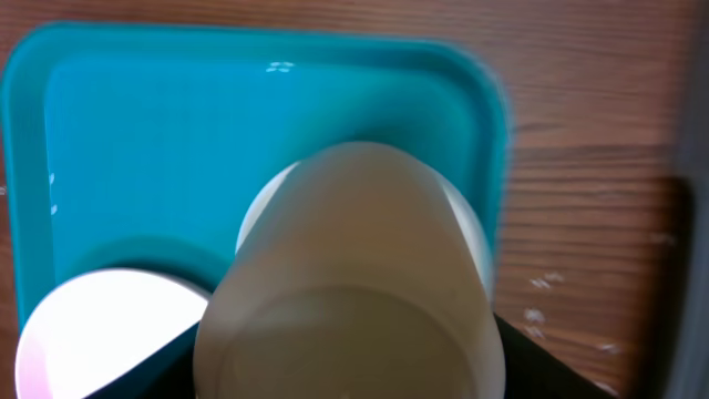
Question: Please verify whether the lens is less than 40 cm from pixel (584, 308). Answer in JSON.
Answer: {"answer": true}

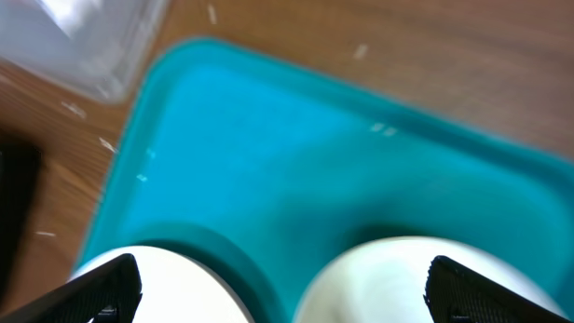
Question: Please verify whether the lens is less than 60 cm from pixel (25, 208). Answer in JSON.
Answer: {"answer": true}

